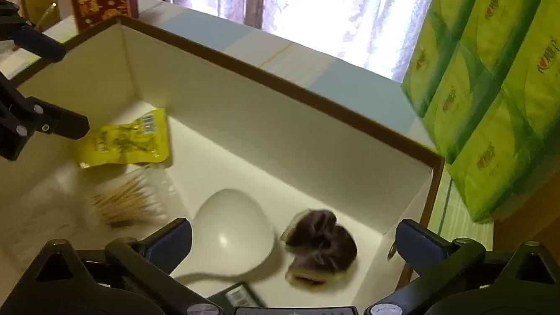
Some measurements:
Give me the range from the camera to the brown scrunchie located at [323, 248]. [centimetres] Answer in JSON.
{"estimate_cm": 22.8}
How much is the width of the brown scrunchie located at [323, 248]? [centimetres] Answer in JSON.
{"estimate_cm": 5.0}
